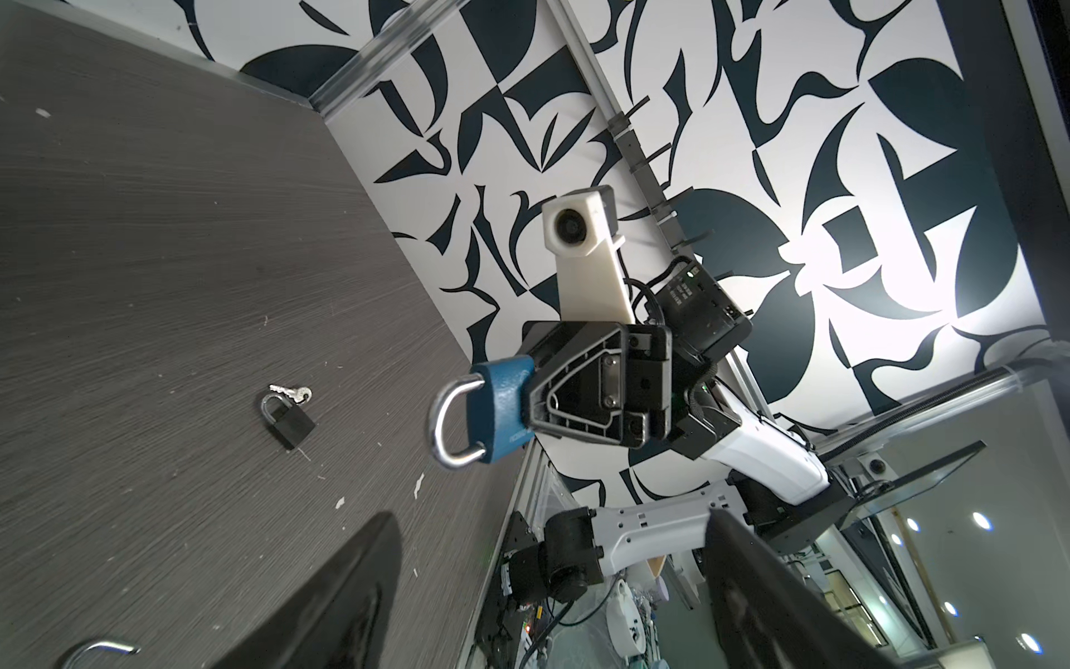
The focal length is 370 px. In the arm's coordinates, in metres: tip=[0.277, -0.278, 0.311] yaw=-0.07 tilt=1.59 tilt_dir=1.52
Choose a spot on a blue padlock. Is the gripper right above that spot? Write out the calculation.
Blue padlock: pixel (492, 384)
Going straight down, the gripper lands: below the image
Offset right in the image ≈ -0.012 m
Offset up in the image ≈ 0.061 m
Image right, in the arm's axes = (cos(yaw), sin(yaw)) = (cos(-0.07), sin(-0.07)) = (0.998, -0.070)
Image up, in the arm's axes = (-sin(yaw), cos(yaw)) = (0.070, 0.998)
Move = offset right * image right + offset up * image up = -0.012 * (0.998, -0.070) + 0.061 * (0.070, 0.998) = (-0.008, 0.062) m
Goal = tip + move = (0.277, -0.278) + (-0.008, 0.062) = (0.269, -0.216) m
Distance to move = sqrt((-0.008)^2 + 0.062^2) = 0.063 m
Lined up (within 0.02 m)? 0.063 >= 0.02, so no
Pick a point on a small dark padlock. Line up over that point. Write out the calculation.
Small dark padlock: pixel (291, 423)
Going straight down, the gripper lands: below the image
Offset right in the image ≈ -0.010 m
Offset up in the image ≈ 0.220 m
Image right, in the arm's axes = (cos(yaw), sin(yaw)) = (cos(-0.07), sin(-0.07)) = (0.998, -0.070)
Image up, in the arm's axes = (-sin(yaw), cos(yaw)) = (0.070, 0.998)
Move = offset right * image right + offset up * image up = -0.010 * (0.998, -0.070) + 0.220 * (0.070, 0.998) = (0.005, 0.220) m
Goal = tip + move = (0.277, -0.278) + (0.005, 0.220) = (0.282, -0.058) m
Distance to move = sqrt(0.005^2 + 0.220^2) = 0.220 m
Lined up before moving (within 0.02 m)? 0.220 >= 0.02, so no
